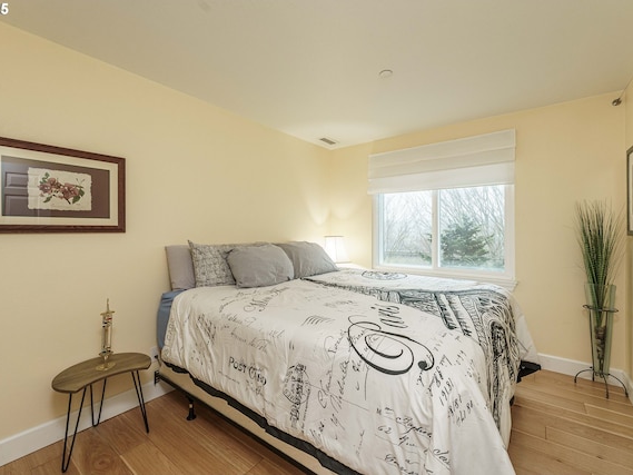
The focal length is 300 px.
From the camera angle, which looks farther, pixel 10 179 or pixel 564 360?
pixel 564 360

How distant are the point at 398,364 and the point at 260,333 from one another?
2.36 ft

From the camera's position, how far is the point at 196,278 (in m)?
2.25

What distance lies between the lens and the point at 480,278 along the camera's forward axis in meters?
3.06

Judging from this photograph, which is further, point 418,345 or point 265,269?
point 265,269

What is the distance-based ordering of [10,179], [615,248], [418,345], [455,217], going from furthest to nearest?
[455,217] → [615,248] → [10,179] → [418,345]

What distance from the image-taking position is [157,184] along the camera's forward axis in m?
2.30

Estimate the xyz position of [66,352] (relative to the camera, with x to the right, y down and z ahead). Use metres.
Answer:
(-1.57, 0.72, 1.84)

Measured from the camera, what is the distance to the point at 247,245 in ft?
9.00

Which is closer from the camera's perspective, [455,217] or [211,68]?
[211,68]

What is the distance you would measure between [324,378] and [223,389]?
0.75m

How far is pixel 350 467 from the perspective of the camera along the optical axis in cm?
111

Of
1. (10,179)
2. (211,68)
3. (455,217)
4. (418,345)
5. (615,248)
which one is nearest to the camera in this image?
(418,345)

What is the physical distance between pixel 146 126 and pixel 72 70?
0.50 metres

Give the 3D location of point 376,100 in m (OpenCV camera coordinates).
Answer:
(0.52, -1.19, 2.59)

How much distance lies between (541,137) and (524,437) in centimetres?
247

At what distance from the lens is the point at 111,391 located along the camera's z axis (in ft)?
6.70

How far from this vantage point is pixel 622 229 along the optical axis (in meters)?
2.43

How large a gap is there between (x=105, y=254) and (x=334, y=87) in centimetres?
208

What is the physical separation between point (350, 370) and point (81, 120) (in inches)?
87.9

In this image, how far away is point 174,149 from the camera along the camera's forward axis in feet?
7.89

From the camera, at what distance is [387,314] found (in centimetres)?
153

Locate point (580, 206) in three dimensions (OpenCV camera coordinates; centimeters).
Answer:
(228, -27, 259)
